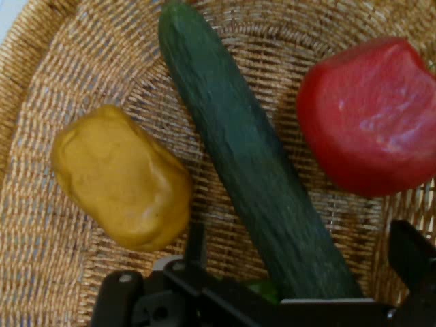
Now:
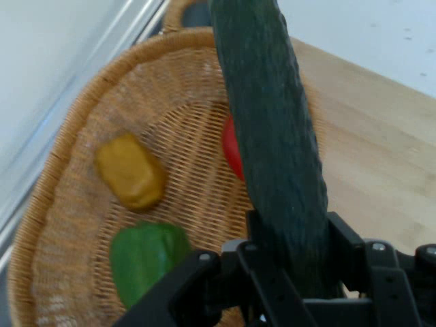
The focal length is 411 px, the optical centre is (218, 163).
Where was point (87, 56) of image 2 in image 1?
out of view
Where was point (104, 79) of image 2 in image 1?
[50, 5]
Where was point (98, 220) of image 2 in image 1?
[77, 256]
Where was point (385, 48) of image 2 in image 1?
out of view
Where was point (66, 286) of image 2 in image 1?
out of view
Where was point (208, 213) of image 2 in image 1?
hidden
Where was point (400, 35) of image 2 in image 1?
out of view
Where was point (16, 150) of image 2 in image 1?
out of view
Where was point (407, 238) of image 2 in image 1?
out of view
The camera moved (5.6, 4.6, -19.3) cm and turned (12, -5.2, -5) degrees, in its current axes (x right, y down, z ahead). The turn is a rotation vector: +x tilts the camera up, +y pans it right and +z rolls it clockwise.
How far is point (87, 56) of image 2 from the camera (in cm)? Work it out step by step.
Same point in image 1: out of view, so can't triangulate
Depth by eye: about 54.3 cm
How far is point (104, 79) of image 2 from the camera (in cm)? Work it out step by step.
Same point in image 1: (50, 5)
Lens distortion: small
Corrected for the turn = (50, 5) rotated by (-12, 5.2, 5) degrees = (110, 90)
Parallax in y = 90 - 79 = 11 px
Pixels from centre = 90 - 163 = -73 px
Depth = (focal length * move down - pixels from centre * move ahead) / parallax = (411 * 4.6 - (-73) * (-19.3)) / 11 = (1890.6 - 1408.9) / 11 = 481.7 / 11 = 43.8 cm
